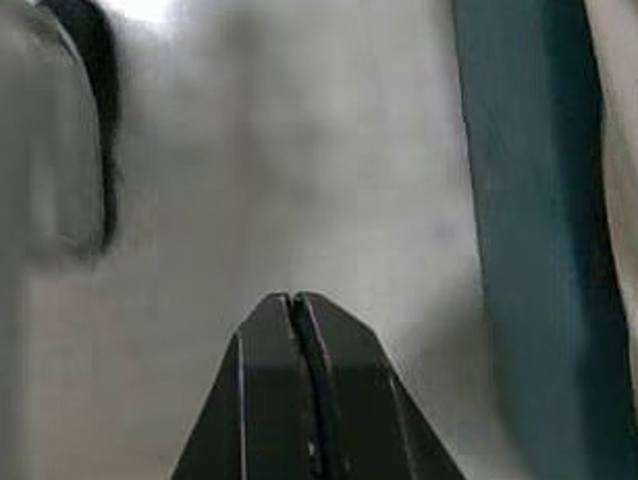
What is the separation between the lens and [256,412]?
81 millimetres

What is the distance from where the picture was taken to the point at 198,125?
1.956 feet

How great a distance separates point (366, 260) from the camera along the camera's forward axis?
25.43 inches

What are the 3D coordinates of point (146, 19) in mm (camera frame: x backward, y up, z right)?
(-573, 154, -120)

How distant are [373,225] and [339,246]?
29mm

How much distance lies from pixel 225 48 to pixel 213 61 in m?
0.01

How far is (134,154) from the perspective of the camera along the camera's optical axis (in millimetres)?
595

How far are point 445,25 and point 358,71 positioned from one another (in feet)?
0.23

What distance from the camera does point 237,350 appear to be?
88 millimetres

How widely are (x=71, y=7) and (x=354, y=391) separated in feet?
1.72

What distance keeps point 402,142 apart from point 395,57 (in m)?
0.06

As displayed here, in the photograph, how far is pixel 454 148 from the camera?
625 millimetres

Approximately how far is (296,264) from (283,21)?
0.586 ft

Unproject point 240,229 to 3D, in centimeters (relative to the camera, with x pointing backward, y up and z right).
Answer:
(-62.6, 0.9, -6.0)

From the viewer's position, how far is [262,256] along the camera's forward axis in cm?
63.2

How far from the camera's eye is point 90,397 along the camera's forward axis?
25.06 inches

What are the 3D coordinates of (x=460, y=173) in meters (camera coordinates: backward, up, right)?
(-0.631, 0.050, 0.101)

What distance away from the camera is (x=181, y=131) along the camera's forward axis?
1.956ft
